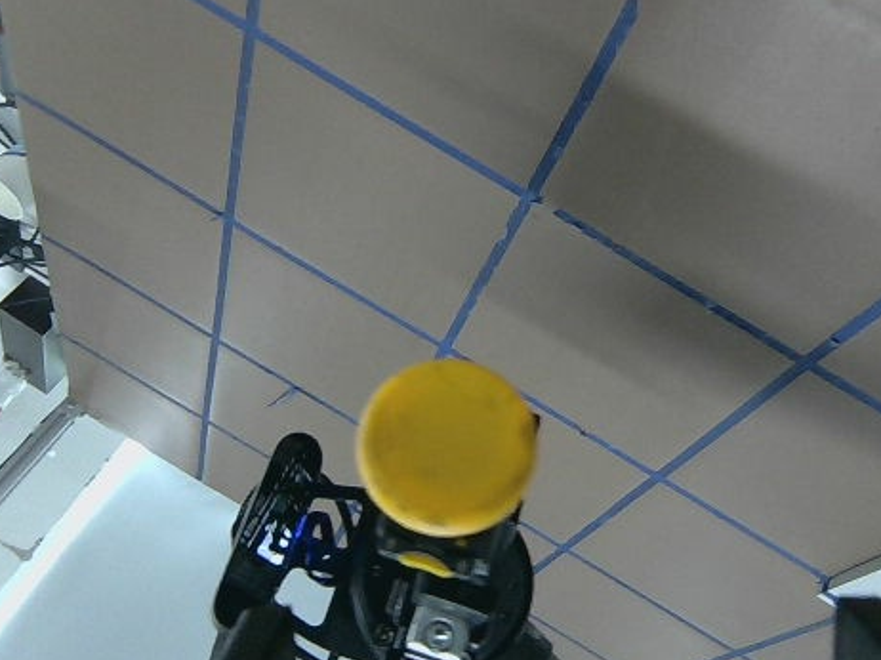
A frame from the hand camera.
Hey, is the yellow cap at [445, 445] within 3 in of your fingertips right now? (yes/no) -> no
